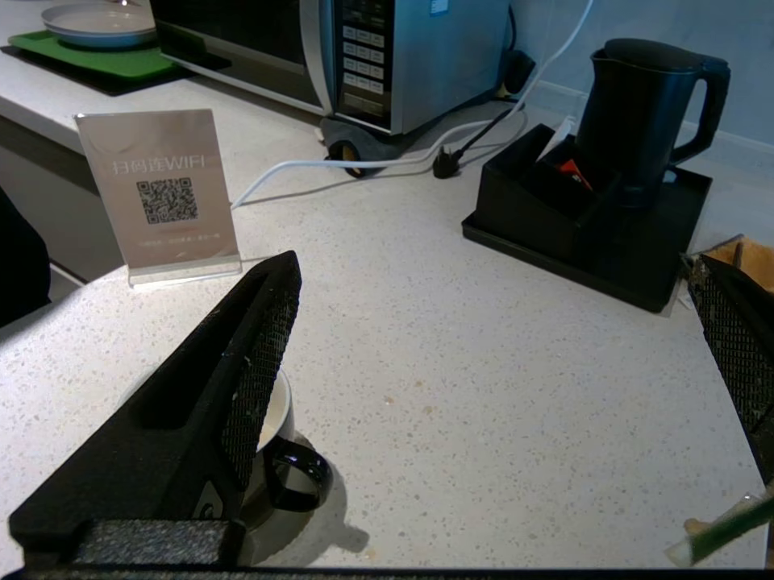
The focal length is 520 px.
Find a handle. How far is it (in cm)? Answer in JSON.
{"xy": [715, 73], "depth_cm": 60.9}
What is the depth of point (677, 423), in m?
0.431
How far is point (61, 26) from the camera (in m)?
0.856
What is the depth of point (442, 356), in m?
0.455
